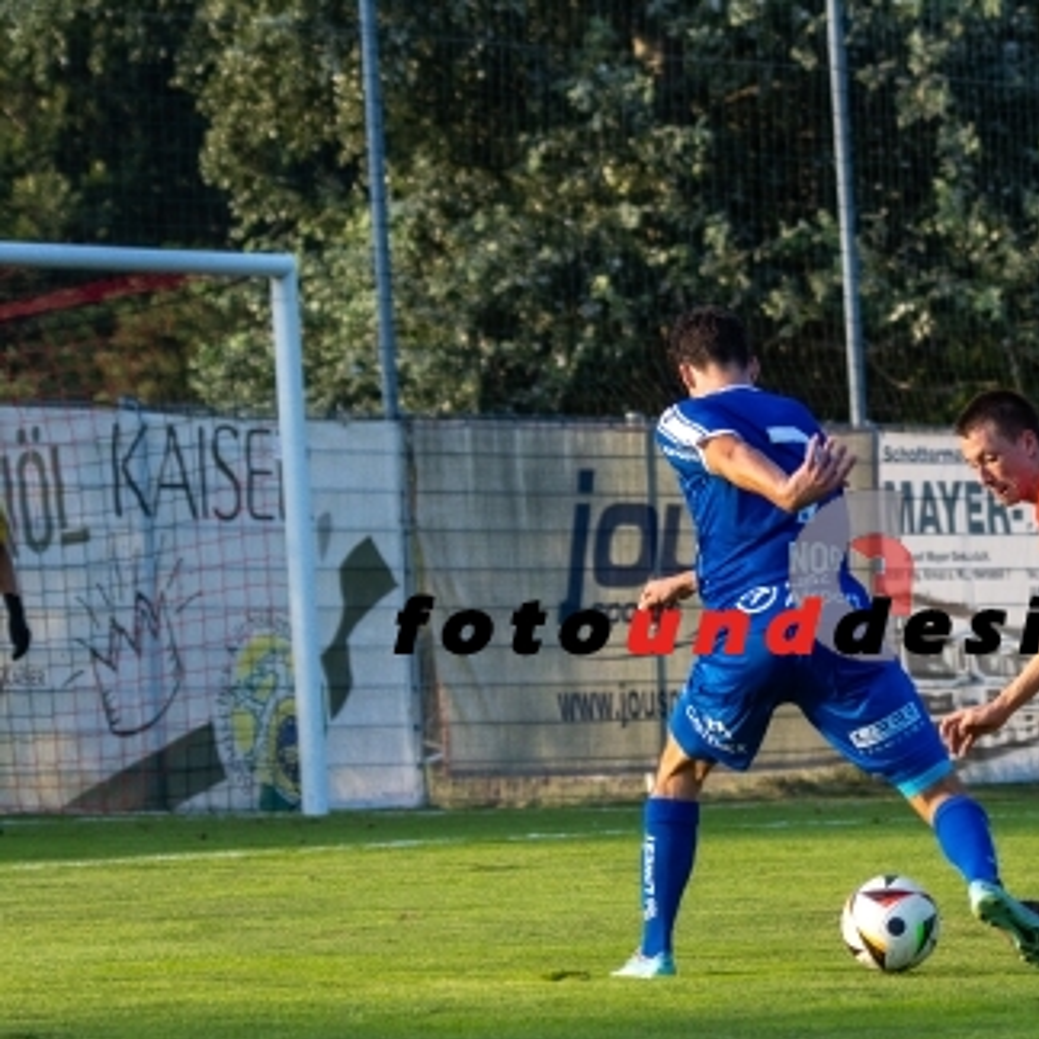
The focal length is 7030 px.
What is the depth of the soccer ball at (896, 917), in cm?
1923.4
